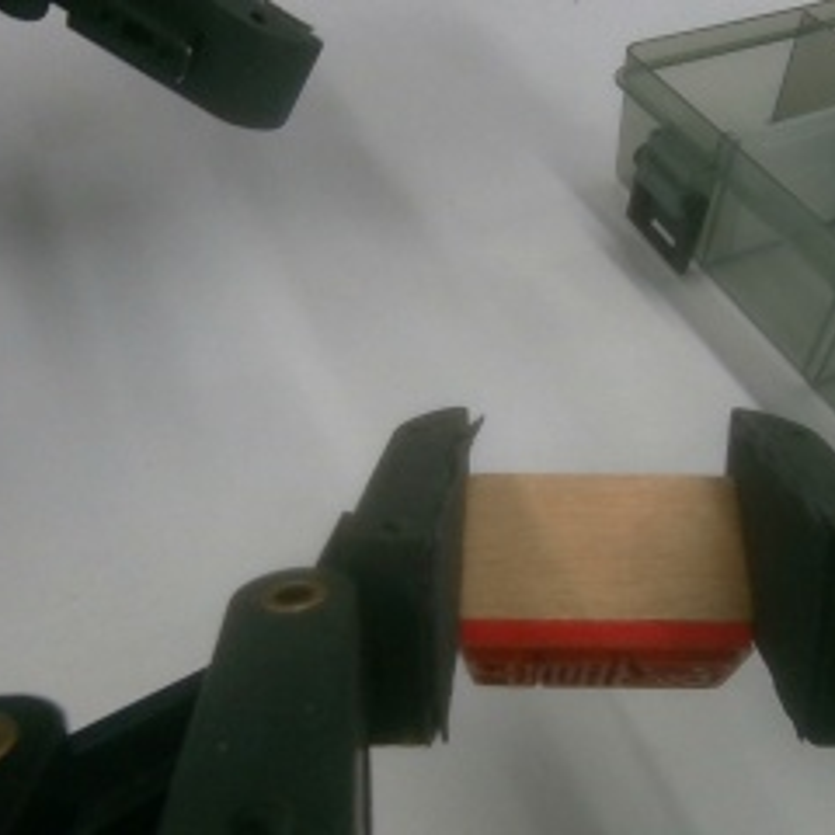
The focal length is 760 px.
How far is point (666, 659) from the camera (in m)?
0.08
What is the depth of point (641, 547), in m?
0.08
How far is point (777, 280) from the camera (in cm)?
18.1
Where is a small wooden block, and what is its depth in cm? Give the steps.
Location: (603, 544)
Edge pixels: (605, 474), (605, 687)
Apparent size = 687 - 474 = 213 px
Physical size: about 2.4 cm
Distance from the camera = focal length * physical size / apparent size = 760 * 2.4 / 213 = 8.6 cm
